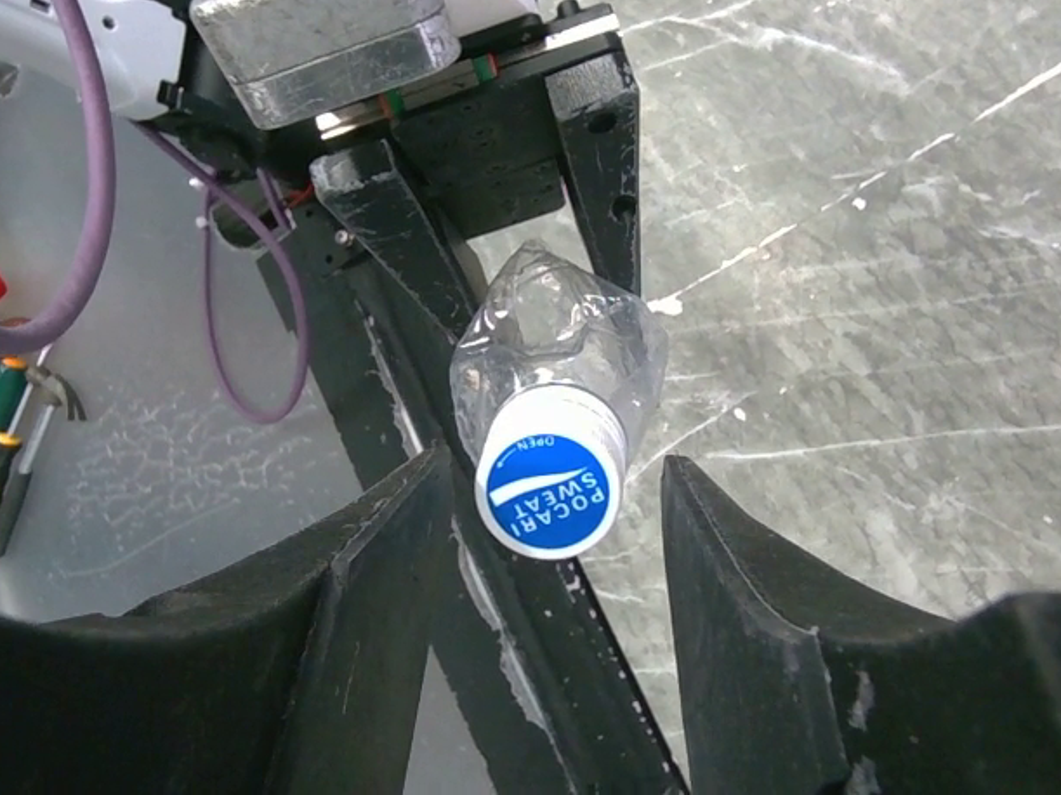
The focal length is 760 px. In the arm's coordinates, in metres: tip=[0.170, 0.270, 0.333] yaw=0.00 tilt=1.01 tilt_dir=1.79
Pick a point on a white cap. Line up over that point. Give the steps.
White cap: pixel (554, 455)
Spot straight below the gripper: (552, 469)
Error right in the picture ≈ 0.002 m
Error up in the picture ≈ 0.002 m
Picture right, in the arm's axes = (cos(yaw), sin(yaw)) = (cos(0.00), sin(0.00)) = (1.000, 0.000)
Picture up, in the arm's axes = (-sin(yaw), cos(yaw)) = (0.000, 1.000)
Move = error right × picture right + error up × picture up = 0.002 × (1.000, 0.000) + 0.002 × (0.000, 1.000) = (0.002, 0.002) m
Goal = tip + move = (0.170, 0.270) + (0.002, 0.002) = (0.172, 0.272) m
Distance to move = √(0.002² + 0.002²) = 0.003 m
Lined up before moving (within 0.02 m)? 0.003 < 0.02, so yes
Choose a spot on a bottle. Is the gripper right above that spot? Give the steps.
Bottle: pixel (565, 344)
Spot straight below the gripper: (552, 469)
Error right in the picture ≈ -0.015 m
Error up in the picture ≈ 0.032 m
Picture right, in the arm's axes = (cos(yaw), sin(yaw)) = (cos(0.00), sin(0.00)) = (1.000, 0.000)
Picture up, in the arm's axes = (-sin(yaw), cos(yaw)) = (0.000, 1.000)
Move = error right × picture right + error up × picture up = -0.015 × (1.000, 0.000) + 0.032 × (0.000, 1.000) = (-0.015, 0.032) m
Goal = tip + move = (0.170, 0.270) + (-0.015, 0.032) = (0.155, 0.302) m
Distance to move = √((-0.015)² + 0.032²) = 0.035 m
Lined up (within 0.02 m)? 0.035 ≥ 0.02, so no
